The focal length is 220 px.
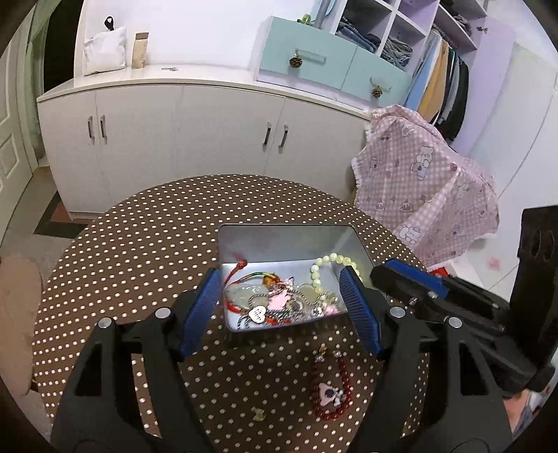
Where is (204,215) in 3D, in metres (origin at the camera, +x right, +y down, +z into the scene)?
(-0.097, -0.001, 0.266)

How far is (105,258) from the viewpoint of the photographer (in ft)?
0.586

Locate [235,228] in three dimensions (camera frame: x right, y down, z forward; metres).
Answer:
(-0.039, 0.011, 0.185)

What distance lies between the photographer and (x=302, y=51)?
0.654 metres

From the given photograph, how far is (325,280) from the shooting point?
238 millimetres

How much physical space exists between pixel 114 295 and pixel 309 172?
0.906m

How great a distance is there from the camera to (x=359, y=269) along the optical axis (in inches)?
8.15

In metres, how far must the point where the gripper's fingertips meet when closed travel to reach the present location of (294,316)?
0.092

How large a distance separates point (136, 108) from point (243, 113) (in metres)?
0.412

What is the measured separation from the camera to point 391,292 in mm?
123

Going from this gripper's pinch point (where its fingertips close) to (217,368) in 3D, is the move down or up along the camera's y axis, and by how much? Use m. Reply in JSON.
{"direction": "down", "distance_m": 0.096}

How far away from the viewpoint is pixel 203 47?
31.87 inches

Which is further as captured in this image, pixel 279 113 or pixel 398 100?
pixel 398 100

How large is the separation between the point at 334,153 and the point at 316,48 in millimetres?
472

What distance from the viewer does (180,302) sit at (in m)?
0.080

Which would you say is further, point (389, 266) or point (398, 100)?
point (398, 100)

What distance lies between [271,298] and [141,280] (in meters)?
0.135

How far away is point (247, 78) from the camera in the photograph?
736 mm

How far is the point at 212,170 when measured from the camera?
0.857 meters

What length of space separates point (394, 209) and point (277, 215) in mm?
650

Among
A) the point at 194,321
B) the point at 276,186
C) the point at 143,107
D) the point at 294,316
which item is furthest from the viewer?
the point at 143,107

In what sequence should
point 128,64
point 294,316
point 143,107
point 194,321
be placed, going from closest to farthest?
point 194,321, point 294,316, point 143,107, point 128,64

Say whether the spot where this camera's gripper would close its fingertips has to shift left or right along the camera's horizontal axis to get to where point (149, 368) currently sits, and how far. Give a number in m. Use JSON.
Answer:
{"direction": "left", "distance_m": 0.039}

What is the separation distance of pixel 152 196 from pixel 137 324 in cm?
24.0

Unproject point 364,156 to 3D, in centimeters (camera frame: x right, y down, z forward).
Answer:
(38.5, -26.9, 91.2)

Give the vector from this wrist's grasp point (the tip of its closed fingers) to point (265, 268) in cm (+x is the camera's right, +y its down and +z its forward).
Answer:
(-1.6, 2.3, 10.3)

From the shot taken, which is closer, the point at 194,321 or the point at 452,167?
the point at 194,321
